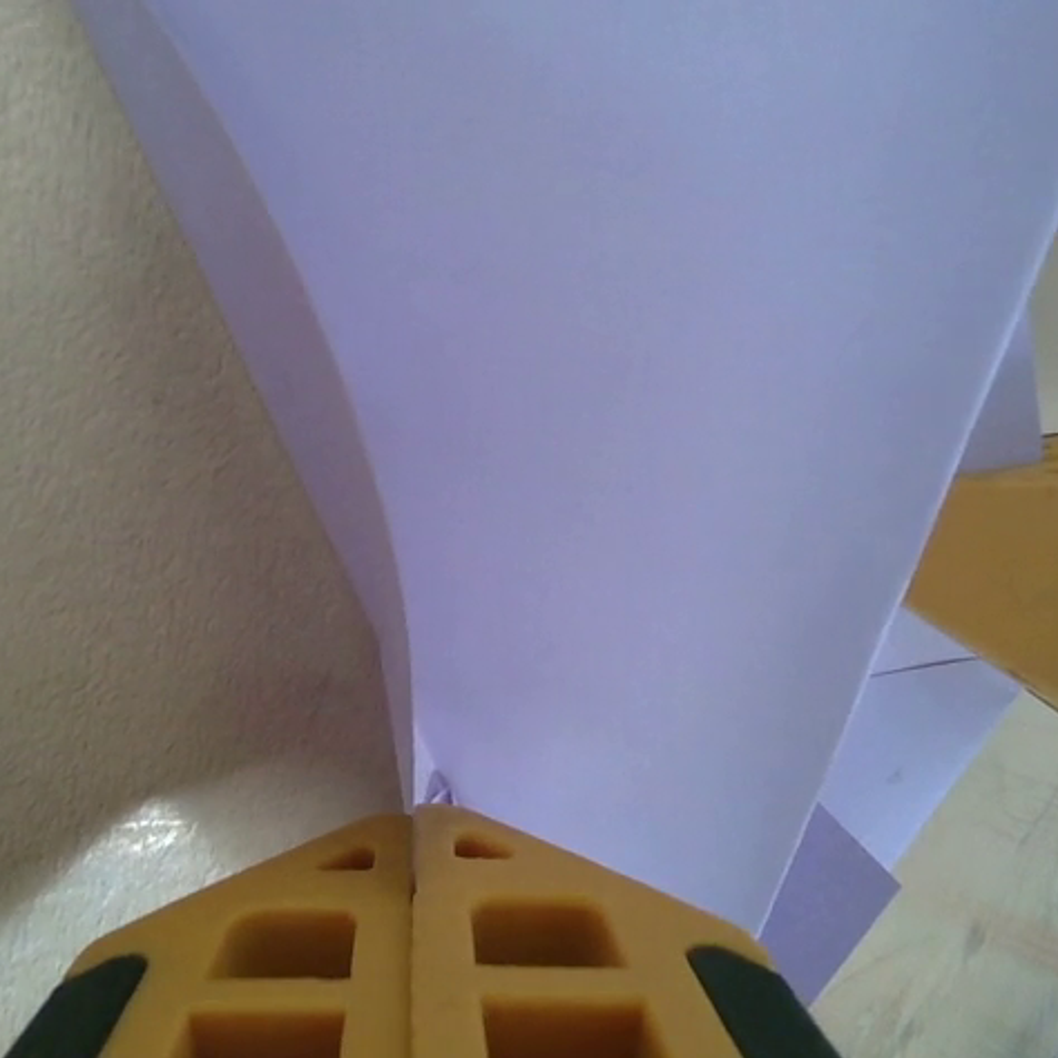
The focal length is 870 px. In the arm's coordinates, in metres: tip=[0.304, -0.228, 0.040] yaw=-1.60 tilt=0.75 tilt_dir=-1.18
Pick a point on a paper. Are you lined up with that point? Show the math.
Paper: at (666, 277)
Where the gripper would land if lowered straight down: (289, 771)
Gap right in the image ≈ 0.064 m
Gap up in the image ≈ 0.066 m
Image right, in the arm's axes = (cos(yaw), sin(yaw)) = (cos(-1.60), sin(-1.60)) = (-0.029, -1.000)
Image up, in the arm's axes = (-sin(yaw), cos(yaw)) = (1.000, -0.029)
Move = gap right × image right + gap up × image up = 0.064 × (-0.029, -1.000) + 0.066 × (1.000, -0.029) = (0.064, -0.066) m
New position = tip + move = (0.304, -0.228) + (0.064, -0.066) = (0.368, -0.294) m
Distance to move = √(0.064² + (-0.066)²) = 0.092 m
Lined up (within 0.02 m)? 0.092 ≥ 0.02, so no
